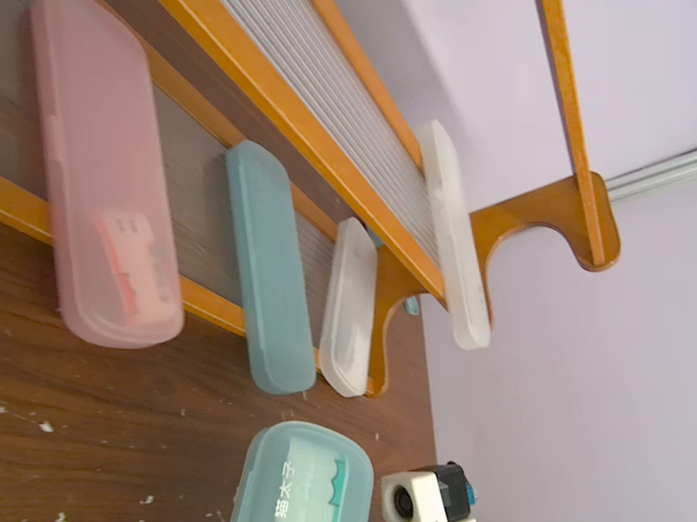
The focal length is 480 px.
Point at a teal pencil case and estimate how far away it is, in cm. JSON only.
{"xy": [282, 357], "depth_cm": 41.0}
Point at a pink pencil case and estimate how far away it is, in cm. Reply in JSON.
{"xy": [98, 113], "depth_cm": 30.3}
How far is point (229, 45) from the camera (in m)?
0.22
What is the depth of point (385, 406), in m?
0.67
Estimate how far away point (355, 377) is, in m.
0.52
